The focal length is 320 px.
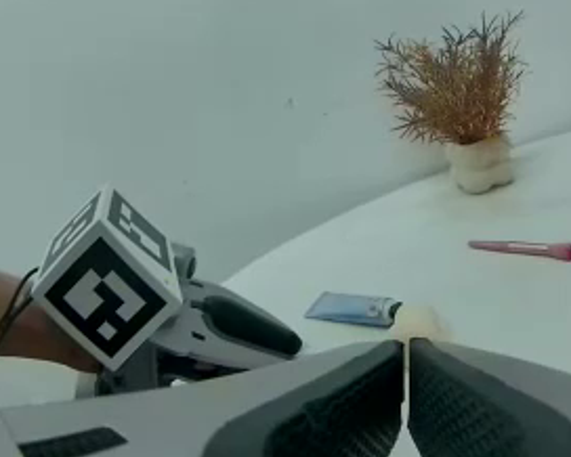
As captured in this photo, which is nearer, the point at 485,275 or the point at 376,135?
the point at 485,275

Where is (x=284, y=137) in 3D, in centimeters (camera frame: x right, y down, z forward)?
(-0.7, -16.6, 58.6)

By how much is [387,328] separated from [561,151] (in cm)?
46.7

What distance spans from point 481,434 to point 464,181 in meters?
0.438

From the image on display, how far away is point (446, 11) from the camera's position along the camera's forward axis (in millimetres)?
449

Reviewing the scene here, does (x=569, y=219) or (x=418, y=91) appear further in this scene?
(x=418, y=91)

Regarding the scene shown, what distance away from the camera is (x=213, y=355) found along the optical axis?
0.219 meters

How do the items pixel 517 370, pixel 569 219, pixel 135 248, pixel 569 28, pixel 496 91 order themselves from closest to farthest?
pixel 517 370 → pixel 135 248 → pixel 569 219 → pixel 496 91 → pixel 569 28

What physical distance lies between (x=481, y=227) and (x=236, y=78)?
0.484 metres

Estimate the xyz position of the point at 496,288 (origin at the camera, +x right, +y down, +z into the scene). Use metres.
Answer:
(0.184, 0.061, 0.243)

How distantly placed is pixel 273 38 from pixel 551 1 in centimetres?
57.6

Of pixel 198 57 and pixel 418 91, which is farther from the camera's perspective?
pixel 198 57

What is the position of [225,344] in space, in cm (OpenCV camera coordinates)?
(-4.5, 8.2, 23.5)

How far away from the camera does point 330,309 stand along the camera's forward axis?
1.080 ft

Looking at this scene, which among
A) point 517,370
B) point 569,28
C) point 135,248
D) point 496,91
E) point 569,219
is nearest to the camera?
point 517,370

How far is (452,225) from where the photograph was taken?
0.372 metres

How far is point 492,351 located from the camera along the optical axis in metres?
0.194

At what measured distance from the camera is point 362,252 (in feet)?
1.371

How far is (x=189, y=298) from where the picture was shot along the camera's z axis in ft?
0.857

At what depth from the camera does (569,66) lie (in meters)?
0.428

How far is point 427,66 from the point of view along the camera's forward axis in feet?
1.377

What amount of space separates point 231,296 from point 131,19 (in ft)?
1.846

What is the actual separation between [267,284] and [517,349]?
33.2cm
